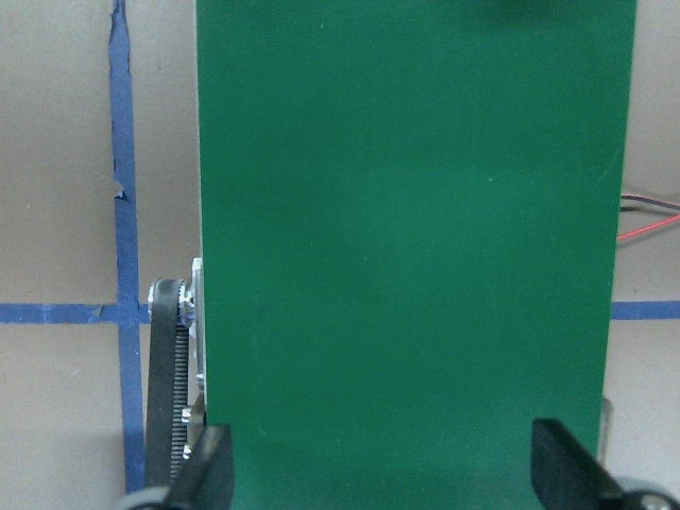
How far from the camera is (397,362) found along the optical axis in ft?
0.59

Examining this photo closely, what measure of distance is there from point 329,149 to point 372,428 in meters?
0.10

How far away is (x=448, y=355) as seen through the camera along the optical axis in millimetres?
182

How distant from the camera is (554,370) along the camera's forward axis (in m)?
0.18

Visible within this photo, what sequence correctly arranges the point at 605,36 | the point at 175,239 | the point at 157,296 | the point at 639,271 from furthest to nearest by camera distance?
1. the point at 639,271
2. the point at 175,239
3. the point at 157,296
4. the point at 605,36

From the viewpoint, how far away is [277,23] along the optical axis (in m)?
0.16

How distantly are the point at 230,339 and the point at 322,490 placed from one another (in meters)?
0.07

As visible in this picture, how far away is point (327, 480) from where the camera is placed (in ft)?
0.61

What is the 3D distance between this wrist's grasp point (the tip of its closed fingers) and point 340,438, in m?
0.03

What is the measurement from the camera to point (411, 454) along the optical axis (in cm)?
18.6

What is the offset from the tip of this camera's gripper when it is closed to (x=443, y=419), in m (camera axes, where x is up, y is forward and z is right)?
(-0.004, 0.025, 0.026)

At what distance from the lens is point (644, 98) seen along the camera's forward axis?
0.25 m

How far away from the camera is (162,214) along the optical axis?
238 millimetres

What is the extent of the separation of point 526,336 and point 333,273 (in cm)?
7.6

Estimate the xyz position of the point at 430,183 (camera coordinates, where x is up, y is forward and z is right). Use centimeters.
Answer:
(2.5, 17.3, 3.1)

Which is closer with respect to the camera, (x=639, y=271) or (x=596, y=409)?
(x=596, y=409)

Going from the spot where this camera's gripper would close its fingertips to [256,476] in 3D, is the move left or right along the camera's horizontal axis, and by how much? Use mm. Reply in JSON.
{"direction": "left", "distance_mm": 44}

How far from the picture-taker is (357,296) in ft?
0.58

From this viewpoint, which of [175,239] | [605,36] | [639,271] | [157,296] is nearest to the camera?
[605,36]

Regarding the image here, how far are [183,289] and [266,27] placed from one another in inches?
4.25

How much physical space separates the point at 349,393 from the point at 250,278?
2.19 inches

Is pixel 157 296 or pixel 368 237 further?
pixel 157 296

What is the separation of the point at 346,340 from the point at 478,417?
0.192ft

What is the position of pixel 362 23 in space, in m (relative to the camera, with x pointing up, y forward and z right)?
(0.077, 0.164, 0.007)

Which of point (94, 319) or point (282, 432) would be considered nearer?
point (282, 432)

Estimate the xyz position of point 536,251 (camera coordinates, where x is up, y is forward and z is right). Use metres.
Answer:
(0.001, 0.179, 0.070)

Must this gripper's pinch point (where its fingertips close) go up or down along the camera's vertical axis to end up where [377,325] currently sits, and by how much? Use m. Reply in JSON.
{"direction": "up", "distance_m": 0.032}
